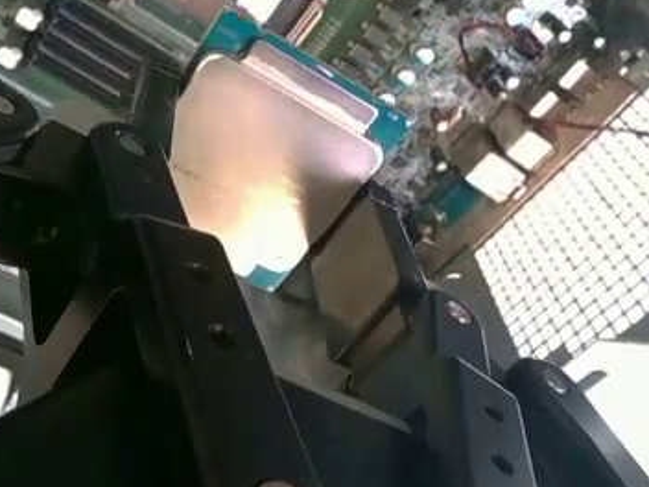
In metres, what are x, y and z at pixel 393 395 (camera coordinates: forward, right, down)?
(0.109, 0.010, 0.022)

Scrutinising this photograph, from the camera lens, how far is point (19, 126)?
0.320 feet

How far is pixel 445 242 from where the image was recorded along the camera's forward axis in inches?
14.52

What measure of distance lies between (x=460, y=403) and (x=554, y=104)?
0.883 ft

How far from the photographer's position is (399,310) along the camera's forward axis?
0.127m

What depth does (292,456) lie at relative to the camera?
7.0 centimetres

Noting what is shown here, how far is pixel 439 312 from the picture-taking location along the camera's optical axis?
0.119 m

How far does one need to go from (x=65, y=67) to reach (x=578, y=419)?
0.271 meters

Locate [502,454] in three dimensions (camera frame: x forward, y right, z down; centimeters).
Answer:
(8.9, 2.0, 2.4)

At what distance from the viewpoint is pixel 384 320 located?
0.130m

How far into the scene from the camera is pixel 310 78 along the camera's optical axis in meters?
0.135

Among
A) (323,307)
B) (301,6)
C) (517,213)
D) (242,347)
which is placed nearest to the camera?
(242,347)

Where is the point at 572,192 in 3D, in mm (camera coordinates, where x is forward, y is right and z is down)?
(318, 103, -22)

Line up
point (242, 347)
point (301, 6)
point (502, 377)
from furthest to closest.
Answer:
1. point (301, 6)
2. point (502, 377)
3. point (242, 347)

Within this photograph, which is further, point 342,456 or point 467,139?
point 467,139

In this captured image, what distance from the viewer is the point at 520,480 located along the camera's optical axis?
86 mm

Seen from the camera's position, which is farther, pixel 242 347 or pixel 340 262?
pixel 340 262

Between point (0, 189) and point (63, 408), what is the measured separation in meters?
0.039

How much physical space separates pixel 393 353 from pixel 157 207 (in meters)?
0.046

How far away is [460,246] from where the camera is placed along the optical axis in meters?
0.361

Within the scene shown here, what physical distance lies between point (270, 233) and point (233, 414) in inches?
3.38

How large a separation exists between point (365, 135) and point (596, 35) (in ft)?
0.754

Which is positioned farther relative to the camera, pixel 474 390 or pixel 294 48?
pixel 294 48
